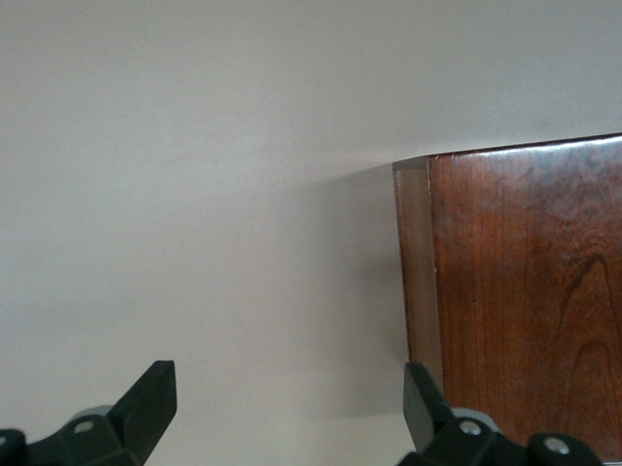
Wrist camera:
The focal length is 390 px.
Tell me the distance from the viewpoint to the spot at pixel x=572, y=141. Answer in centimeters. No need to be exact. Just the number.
36
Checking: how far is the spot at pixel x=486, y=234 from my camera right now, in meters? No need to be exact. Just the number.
0.38
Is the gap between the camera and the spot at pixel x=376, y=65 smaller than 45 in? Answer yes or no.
yes
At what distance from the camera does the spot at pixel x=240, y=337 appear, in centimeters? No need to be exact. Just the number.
63
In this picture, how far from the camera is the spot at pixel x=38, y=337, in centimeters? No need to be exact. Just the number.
65
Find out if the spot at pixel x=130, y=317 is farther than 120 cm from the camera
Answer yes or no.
no
